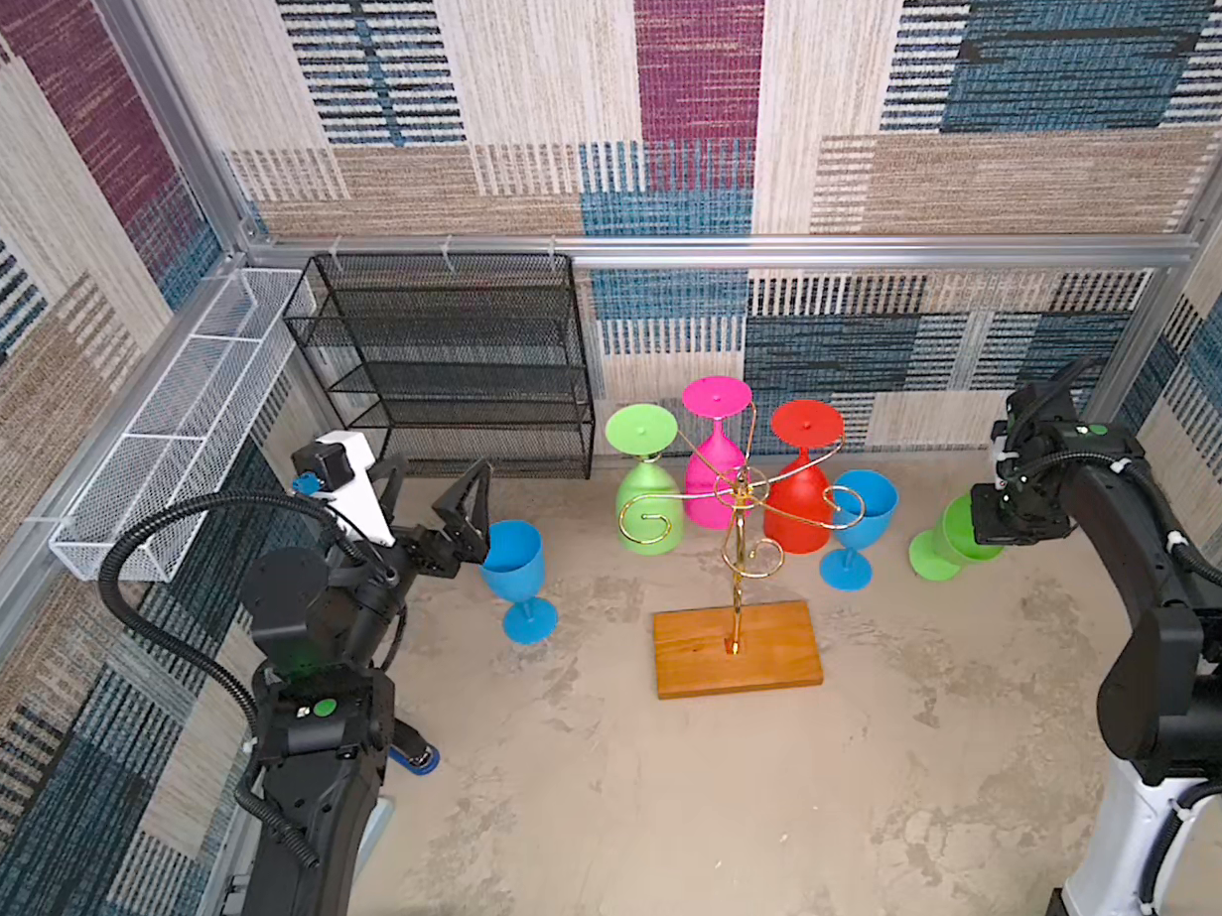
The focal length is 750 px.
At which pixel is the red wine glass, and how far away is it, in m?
(798, 504), 0.840 m
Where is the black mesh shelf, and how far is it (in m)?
(431, 356), 1.105 m
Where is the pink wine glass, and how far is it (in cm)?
(718, 481), 76.8 cm
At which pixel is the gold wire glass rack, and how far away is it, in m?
(745, 560), 0.794 m
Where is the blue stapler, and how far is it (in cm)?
(410, 748), 87.5 cm
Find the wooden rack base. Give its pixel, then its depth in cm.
(722, 648), 98.9 cm
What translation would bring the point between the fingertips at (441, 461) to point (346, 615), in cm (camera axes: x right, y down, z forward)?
-2.4, 12.5, -13.4
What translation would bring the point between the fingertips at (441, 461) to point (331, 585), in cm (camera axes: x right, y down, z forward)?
-2.0, 10.0, -16.6
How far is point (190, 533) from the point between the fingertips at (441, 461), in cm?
25.3
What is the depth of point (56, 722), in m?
0.675
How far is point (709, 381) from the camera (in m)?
0.838
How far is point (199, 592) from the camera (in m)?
0.869
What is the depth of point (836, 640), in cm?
101.7
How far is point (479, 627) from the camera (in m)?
1.037
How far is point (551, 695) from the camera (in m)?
0.972
